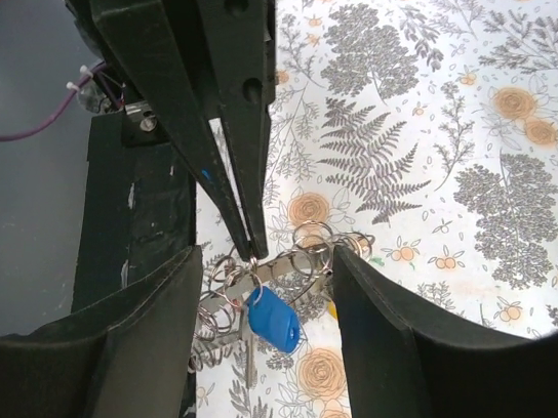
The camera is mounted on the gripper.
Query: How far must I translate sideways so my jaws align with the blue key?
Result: Right: 0.3 centimetres
